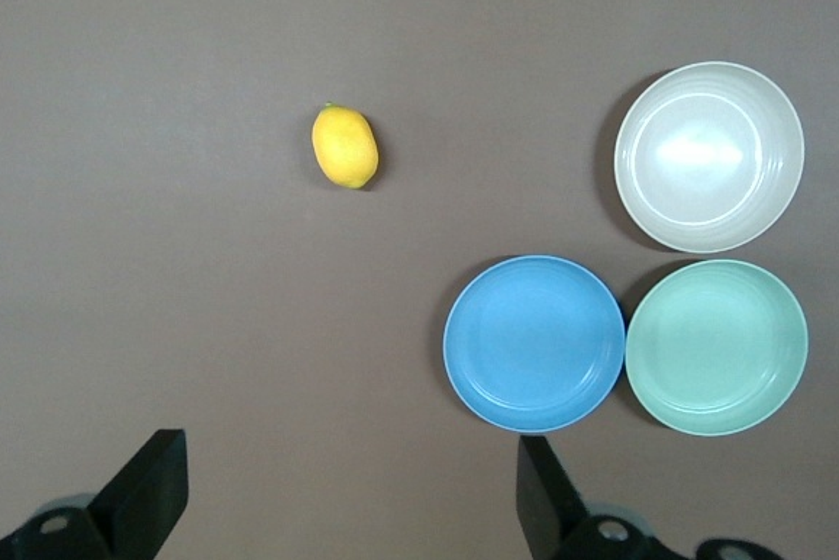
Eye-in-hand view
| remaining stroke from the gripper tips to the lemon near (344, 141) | 39.2 centimeters. |
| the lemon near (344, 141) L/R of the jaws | Left. |
